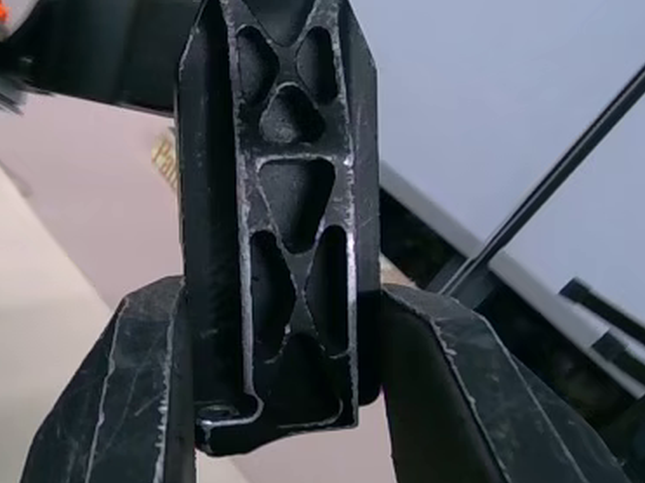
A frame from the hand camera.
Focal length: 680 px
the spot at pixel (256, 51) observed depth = 9.4cm
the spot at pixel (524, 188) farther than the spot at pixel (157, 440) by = 79.6cm
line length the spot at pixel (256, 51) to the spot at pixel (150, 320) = 4.0cm
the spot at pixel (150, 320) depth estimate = 7.7cm
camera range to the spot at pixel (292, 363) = 9.2cm
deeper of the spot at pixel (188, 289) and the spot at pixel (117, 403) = The spot at pixel (188, 289)
